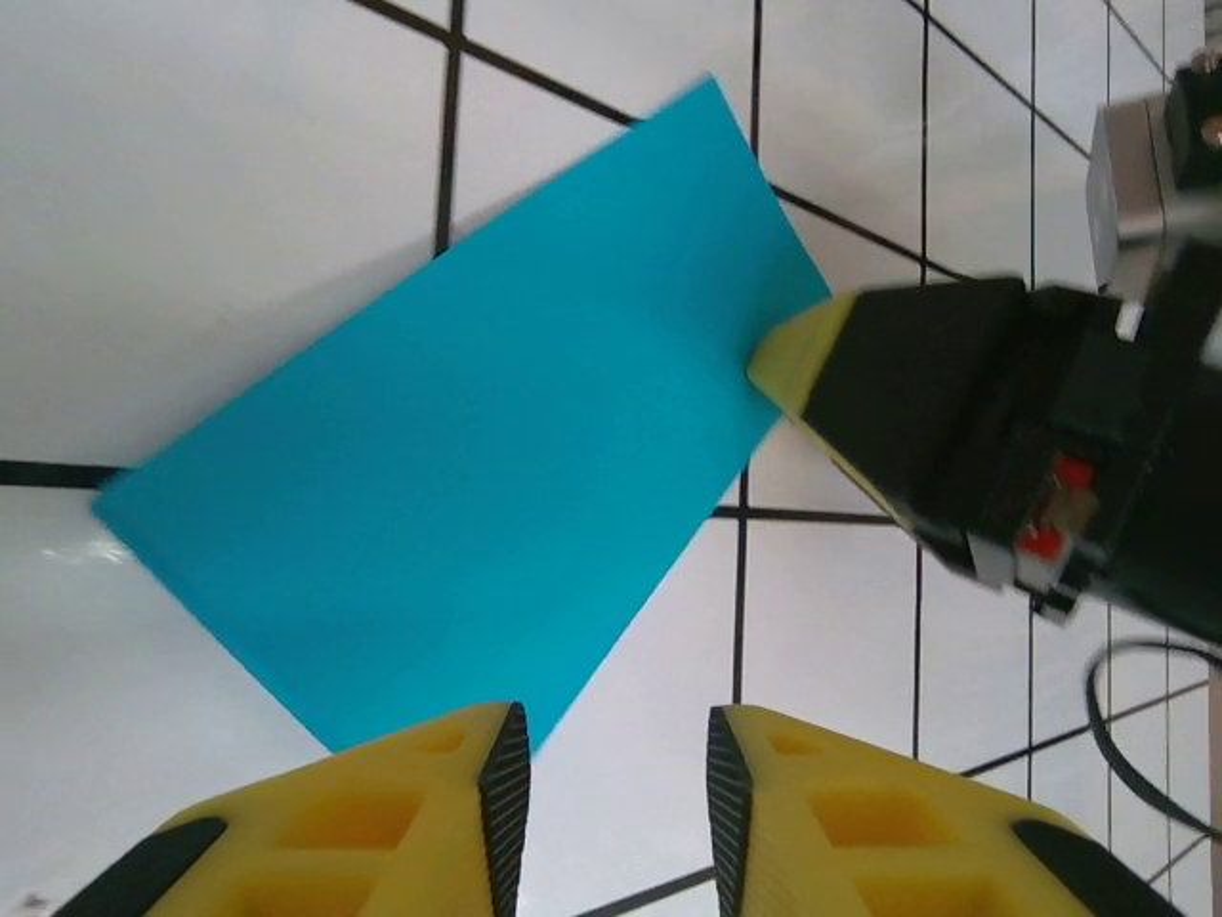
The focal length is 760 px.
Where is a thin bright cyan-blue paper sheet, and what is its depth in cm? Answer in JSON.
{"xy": [478, 440], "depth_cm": 16.4}
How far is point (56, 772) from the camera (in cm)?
11.8
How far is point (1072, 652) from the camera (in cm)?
37.2
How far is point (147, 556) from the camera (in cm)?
12.6
